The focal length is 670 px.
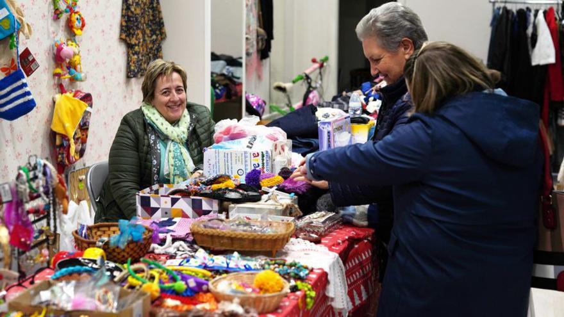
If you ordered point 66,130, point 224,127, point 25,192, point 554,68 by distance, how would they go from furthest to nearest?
point 554,68 > point 66,130 > point 224,127 > point 25,192

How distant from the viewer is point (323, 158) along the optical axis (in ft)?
7.56

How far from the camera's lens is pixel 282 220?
2.50 meters

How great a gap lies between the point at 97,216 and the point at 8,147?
111 centimetres

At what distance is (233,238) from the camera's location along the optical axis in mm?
2225

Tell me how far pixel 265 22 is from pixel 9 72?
4631 millimetres

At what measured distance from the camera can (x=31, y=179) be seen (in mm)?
1800

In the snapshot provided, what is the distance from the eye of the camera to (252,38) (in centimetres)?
759

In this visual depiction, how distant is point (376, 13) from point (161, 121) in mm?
1322

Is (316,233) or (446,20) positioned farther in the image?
(446,20)

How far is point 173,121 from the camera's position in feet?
11.6

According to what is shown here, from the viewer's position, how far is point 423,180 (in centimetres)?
209

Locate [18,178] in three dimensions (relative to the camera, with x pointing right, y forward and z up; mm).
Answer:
(-699, 1773, -53)

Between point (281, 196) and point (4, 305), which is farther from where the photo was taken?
point (281, 196)

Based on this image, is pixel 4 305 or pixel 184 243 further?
pixel 184 243

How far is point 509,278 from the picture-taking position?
2.14m

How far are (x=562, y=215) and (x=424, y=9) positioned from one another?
5.95 metres

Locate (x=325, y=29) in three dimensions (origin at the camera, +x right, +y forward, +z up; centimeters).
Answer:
(56, 874, 169)

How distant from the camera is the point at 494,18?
295 inches

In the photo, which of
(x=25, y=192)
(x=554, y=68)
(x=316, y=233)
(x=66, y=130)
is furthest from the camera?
(x=554, y=68)

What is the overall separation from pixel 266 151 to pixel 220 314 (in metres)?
1.45

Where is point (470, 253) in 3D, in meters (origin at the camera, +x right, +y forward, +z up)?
(0.59, 2.09, -0.30)

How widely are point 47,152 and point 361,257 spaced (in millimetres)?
2743
